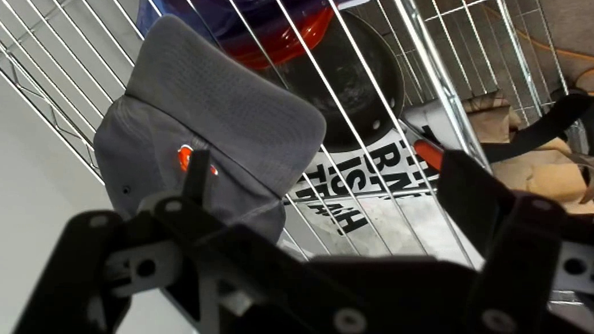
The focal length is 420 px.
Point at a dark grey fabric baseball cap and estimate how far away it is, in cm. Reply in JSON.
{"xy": [196, 103], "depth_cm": 29.3}
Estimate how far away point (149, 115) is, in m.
0.320
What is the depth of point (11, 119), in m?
0.612
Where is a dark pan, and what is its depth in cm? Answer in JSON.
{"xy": [334, 53], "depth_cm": 60.3}
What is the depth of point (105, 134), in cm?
36.0
